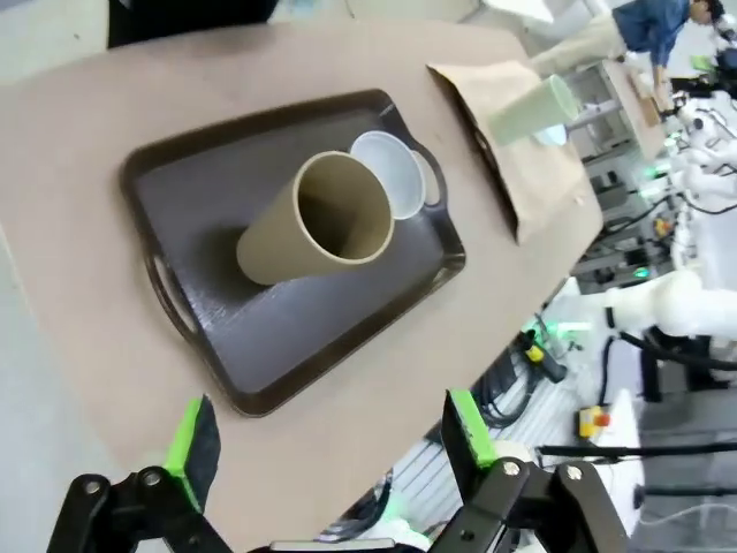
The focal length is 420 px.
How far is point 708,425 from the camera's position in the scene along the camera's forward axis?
2.520 meters

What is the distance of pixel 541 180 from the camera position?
31.60 inches

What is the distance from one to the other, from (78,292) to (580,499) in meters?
0.388

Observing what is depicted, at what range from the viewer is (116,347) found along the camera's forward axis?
1.083 feet

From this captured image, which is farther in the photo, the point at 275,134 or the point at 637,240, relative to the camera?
the point at 637,240

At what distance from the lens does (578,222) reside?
91.1 cm

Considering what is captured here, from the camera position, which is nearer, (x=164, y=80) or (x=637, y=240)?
(x=164, y=80)

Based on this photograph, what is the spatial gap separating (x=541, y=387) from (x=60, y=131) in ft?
3.467

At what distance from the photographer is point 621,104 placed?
5.471ft

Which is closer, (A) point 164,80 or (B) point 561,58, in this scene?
(A) point 164,80

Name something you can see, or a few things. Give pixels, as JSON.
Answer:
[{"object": "tan cup", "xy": [311, 225]}]

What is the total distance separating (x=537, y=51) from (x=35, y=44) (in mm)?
3717

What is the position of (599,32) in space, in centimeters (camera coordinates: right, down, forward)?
(139.8, -147.5, 183.8)

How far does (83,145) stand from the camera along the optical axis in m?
0.336

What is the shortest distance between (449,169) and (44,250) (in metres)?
0.570

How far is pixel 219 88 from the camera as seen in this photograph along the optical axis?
433 millimetres

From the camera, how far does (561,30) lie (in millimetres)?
3019

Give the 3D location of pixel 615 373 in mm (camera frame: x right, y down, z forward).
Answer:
(1536, 529, 2153)
